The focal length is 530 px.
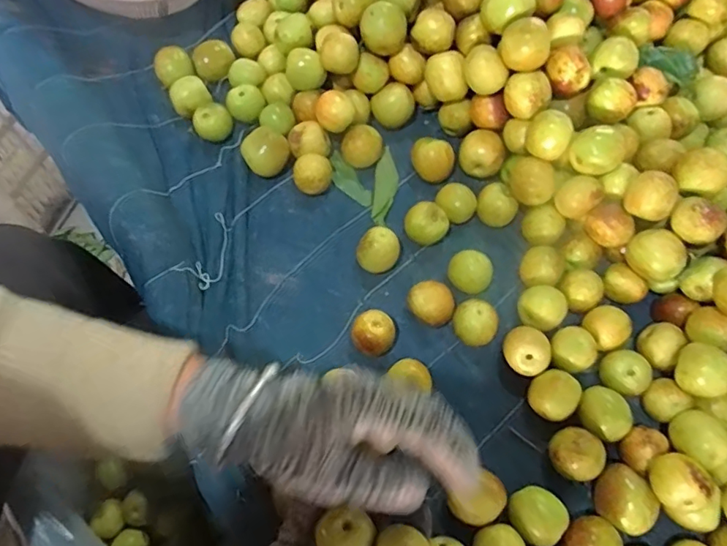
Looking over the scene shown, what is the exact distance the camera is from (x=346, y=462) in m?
0.28

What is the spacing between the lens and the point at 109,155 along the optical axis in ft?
1.48

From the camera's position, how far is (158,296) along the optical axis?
0.41m

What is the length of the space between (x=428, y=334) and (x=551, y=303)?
0.339 feet

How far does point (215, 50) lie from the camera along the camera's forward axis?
0.54 meters

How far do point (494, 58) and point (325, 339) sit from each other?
286 millimetres

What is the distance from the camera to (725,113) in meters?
0.52

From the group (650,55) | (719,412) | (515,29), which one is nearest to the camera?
(719,412)

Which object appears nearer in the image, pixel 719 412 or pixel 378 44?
pixel 719 412

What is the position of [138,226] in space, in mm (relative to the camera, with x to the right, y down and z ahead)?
(-178, -37, 421)

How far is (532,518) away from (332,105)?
373 millimetres

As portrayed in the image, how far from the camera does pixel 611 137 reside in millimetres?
438

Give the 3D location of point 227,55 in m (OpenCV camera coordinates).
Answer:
(-0.139, -0.222, 0.544)

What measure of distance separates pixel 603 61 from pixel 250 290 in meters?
0.38

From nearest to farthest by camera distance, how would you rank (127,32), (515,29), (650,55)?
1. (515,29)
2. (650,55)
3. (127,32)

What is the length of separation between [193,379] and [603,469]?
0.970 feet

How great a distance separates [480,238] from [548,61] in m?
0.17

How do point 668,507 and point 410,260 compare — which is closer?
point 668,507

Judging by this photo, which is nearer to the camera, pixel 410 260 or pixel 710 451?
pixel 710 451

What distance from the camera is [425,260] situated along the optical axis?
18.88 inches

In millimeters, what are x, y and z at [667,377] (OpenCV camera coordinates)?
(243, 83, 425)

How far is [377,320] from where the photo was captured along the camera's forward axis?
41.8cm

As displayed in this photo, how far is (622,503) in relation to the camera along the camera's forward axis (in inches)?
14.85
